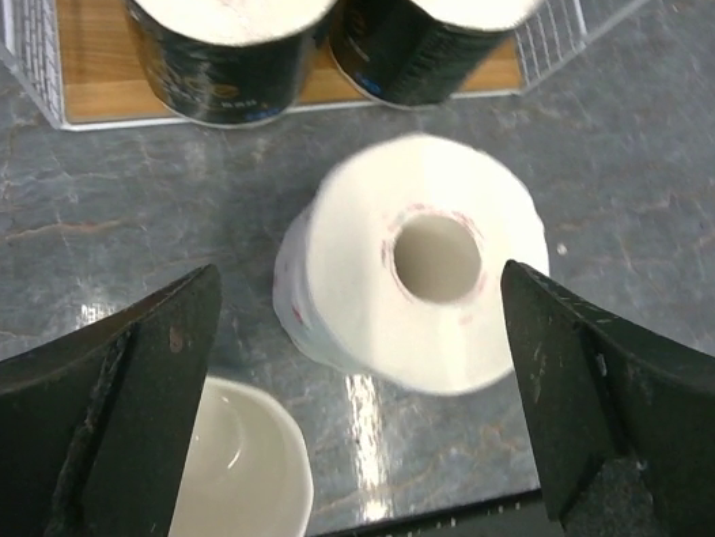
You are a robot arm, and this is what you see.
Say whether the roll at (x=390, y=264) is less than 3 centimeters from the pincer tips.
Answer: No.
